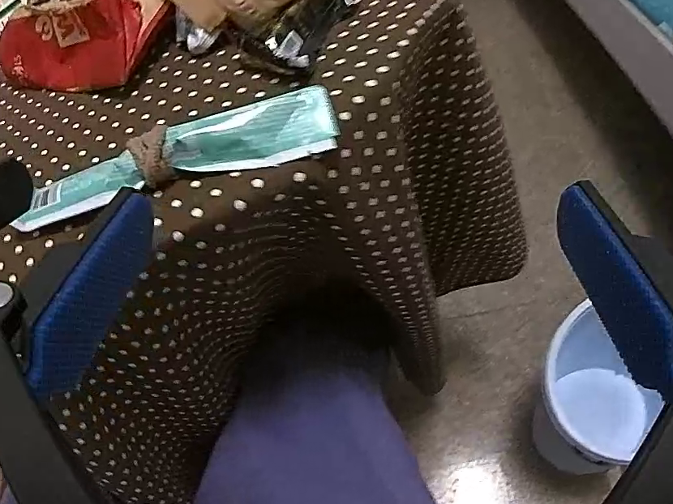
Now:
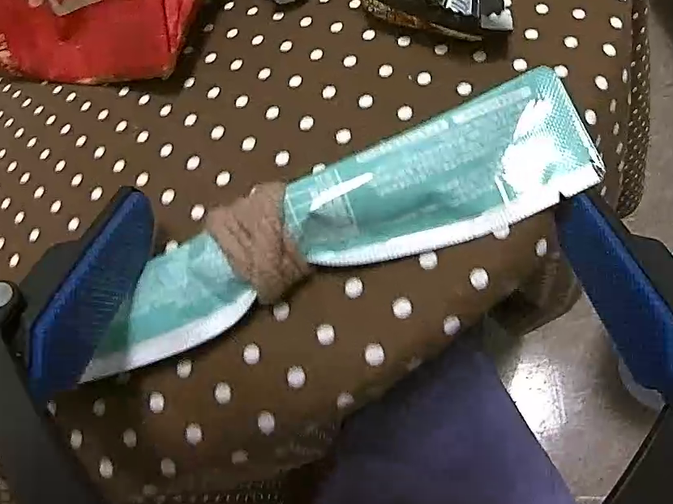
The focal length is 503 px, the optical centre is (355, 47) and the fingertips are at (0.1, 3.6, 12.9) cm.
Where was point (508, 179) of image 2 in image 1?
[283, 139]
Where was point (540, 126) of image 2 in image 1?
[307, 115]
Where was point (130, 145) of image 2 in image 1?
[96, 124]
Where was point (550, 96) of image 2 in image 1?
[317, 101]
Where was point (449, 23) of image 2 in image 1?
[276, 64]
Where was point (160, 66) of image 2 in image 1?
[119, 81]
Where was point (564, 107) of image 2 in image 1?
[324, 107]
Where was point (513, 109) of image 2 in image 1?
[293, 105]
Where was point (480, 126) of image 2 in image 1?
[272, 110]
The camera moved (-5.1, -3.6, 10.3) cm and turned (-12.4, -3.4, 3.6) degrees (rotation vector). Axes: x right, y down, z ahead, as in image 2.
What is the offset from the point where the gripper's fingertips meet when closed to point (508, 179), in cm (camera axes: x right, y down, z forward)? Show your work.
Match in image 1: (283, 139)
Lens distortion: small
With the camera's turn undone = (283, 139) rotated by (12.4, 3.4, -3.6) degrees = (317, 32)
Shift in x = 317 − 508 = -191 px
Pixels from centre = 317 − 355 = -38 px
Depth = (focal length × move right − pixels from centre × move ahead) / shift = (503 × (-5.1) − (-38) × 10.3) / (-191) = (-2565.3 − (-391.4)) / (-191) = -2173.9 / (-191) = 11.4 cm
Right of the camera ≈ 3.7 cm
Down from the camera ≈ 3.2 cm
From the fingertips = (right, down, depth) − fingertips = (3.7, 3.2, 11.4) − (0.1, 3.6, 12.9) = (3.6, -0.4, -1.5) cm
Would the fingertips close on that exact spot? maybe
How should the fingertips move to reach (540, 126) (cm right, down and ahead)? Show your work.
Match in image 1: (307, 115)
Lens distortion: small
With the camera's turn undone = (307, 115) rotated by (12.4, 3.4, -3.6) degrees = (338, 8)
Shift in x = 338 − 540 = -202 px
Pixels from centre = 338 − 355 = -17 px
Depth = (focal length × move right − pixels from centre × move ahead) / shift = (503 × (-5.1) − (-17) × 10.3) / (-202) = (-2565.3 − (-175.1)) / (-202) = -2390.2 / (-202) = 11.8 cm
Right of the camera ≈ 4.6 cm
Down from the camera ≈ 2.0 cm
From the fingertips = (right, down, depth) − fingertips = (4.6, 2.0, 11.8) − (0.1, 3.6, 12.9) = (4.5, -1.6, -1.1) cm
Would the fingertips close on that exact spot? no
